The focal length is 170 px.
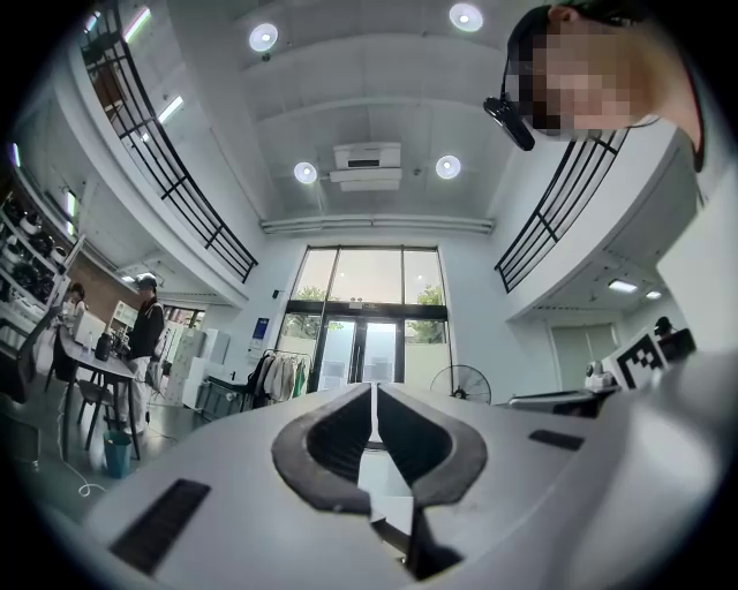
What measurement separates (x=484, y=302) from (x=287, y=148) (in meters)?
5.891

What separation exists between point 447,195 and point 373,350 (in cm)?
441.6

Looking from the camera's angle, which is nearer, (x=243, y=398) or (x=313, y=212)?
(x=243, y=398)

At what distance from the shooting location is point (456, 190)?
3.962 metres

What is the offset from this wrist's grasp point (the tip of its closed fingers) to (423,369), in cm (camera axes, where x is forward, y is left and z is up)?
(283.5, -96.9, -127.8)

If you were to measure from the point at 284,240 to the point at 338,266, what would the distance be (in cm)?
184.0

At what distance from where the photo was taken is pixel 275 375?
2.486 meters

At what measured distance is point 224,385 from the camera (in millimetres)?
2257

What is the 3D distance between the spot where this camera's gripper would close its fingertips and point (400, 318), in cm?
336.9

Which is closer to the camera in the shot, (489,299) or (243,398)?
(243,398)

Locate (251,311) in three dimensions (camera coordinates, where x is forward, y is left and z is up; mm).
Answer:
(3416, 2613, -344)

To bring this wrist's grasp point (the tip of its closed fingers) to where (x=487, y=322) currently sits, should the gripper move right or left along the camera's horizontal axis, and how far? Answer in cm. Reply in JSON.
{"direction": "right", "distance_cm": 228.2}

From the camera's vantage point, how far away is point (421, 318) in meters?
3.366

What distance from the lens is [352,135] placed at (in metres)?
3.183

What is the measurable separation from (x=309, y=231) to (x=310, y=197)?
1.204 metres

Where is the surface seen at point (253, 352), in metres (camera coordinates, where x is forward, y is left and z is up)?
(2.958, 2.295, -1.100)

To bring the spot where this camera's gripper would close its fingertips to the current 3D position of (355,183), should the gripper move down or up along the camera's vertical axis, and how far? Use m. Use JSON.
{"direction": "up", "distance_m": 2.629}

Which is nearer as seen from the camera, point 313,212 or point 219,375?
point 219,375

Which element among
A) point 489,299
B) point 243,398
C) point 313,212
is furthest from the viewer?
point 313,212

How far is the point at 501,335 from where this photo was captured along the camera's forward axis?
2.845m

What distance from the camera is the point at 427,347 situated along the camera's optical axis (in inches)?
123.67

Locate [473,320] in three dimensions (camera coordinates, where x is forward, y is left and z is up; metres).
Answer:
(3.048, -1.993, -0.477)

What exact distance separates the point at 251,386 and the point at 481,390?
11.567 ft

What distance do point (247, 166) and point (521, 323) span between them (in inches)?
284.64

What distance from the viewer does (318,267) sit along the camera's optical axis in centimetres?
419.9

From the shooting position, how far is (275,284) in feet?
12.225

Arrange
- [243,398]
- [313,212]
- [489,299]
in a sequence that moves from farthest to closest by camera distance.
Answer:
[313,212]
[489,299]
[243,398]
